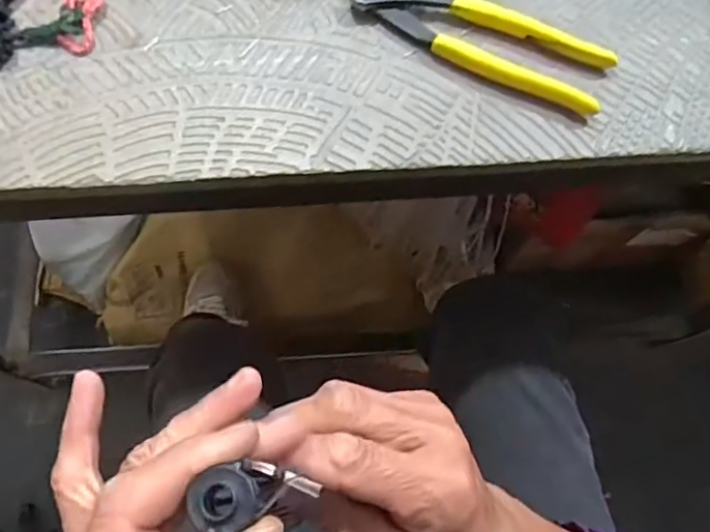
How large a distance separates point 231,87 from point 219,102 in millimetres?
13

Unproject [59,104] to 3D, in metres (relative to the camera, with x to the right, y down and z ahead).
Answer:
(-0.175, -0.096, 0.353)

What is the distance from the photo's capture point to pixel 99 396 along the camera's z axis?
217 millimetres

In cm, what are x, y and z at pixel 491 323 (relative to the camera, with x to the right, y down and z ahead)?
(19.1, 8.0, 86.5)

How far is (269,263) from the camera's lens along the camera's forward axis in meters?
1.084

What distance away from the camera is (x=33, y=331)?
100.3cm

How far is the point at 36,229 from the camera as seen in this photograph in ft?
3.385

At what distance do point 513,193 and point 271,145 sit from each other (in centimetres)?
50.6

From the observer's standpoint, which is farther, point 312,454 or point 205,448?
point 312,454

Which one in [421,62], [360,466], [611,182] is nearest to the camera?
[360,466]

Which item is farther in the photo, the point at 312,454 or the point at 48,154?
the point at 48,154

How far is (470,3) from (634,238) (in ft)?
2.672

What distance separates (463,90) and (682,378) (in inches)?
55.59

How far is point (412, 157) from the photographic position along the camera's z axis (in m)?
0.356

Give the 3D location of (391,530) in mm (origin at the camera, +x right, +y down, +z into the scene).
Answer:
(13, 98, 227)

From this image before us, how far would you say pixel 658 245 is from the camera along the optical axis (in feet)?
3.581

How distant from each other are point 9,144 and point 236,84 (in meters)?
0.135

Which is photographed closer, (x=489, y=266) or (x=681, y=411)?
(x=489, y=266)

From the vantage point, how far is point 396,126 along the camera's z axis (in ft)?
1.191

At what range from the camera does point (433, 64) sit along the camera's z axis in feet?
1.246

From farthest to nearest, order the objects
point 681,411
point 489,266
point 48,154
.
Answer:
point 681,411 → point 489,266 → point 48,154

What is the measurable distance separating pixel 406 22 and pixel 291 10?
0.075m

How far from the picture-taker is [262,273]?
1.086 meters
